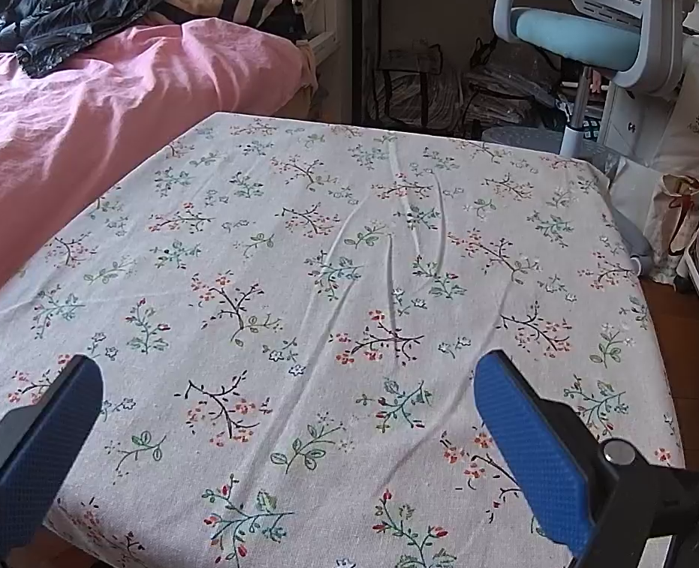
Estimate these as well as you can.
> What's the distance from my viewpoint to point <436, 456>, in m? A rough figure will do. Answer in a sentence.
Looking through the camera, point <436, 456> is about 0.23 metres away.
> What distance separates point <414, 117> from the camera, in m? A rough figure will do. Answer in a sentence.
From where the picture was taken, point <414, 117> is about 1.51 metres away.
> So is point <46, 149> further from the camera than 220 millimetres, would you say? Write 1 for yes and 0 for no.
1
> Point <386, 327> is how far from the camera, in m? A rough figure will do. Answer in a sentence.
From the lens, point <386, 327> is about 0.30 metres away.
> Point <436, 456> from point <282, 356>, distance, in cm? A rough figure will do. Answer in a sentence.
The straight-line distance between point <436, 456> and point <282, 356> is 11 centimetres.
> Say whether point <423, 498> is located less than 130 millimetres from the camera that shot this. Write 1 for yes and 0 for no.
0
